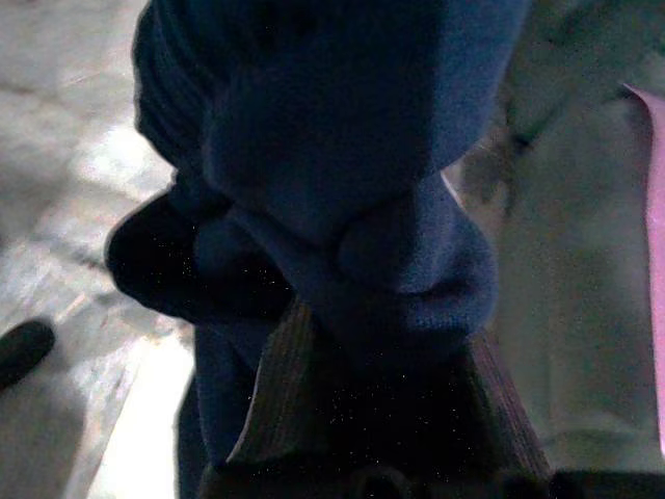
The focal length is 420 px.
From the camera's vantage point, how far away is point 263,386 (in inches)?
2.37

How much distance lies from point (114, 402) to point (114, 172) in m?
0.445

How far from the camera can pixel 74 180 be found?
0.811 metres

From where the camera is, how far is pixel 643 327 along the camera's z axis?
0.499m

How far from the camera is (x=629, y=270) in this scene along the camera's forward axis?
54.1 centimetres

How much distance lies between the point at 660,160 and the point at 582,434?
1.279 ft

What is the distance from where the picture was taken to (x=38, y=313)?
2.261 feet

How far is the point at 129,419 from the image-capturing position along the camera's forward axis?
26.14 inches

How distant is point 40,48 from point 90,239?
496mm

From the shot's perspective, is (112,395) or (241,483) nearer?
(241,483)

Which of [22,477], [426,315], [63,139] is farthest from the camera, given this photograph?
[63,139]

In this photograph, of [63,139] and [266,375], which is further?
[63,139]

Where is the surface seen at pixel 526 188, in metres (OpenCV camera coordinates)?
(0.408, -0.119, 0.879)

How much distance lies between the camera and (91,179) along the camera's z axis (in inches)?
32.29

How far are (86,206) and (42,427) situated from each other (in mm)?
386

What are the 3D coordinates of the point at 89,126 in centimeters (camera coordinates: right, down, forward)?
(-51.0, -24.9, 87.2)

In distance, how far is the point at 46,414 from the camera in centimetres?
64.0

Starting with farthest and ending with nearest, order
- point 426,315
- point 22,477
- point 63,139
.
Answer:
point 63,139 → point 22,477 → point 426,315

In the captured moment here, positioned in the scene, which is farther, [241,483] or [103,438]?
[103,438]

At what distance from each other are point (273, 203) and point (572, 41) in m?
1.116

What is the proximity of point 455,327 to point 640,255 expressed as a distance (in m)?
0.607

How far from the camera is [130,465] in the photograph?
0.642m

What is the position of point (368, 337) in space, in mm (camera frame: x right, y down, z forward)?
(5, 14, 62)
